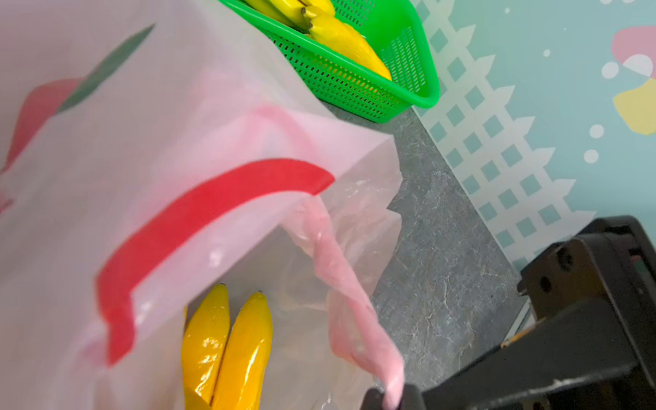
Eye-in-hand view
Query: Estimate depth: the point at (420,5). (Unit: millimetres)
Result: Approx. 693 mm.
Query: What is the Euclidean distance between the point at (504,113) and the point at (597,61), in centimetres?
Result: Approx. 15.7 cm.
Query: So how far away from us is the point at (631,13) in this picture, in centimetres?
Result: Approx. 45.9 cm.
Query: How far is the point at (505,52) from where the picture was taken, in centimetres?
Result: Approx. 59.6 cm.
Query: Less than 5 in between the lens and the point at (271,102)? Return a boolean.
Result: True
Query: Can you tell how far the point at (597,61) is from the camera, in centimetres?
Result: Approx. 50.0 cm.
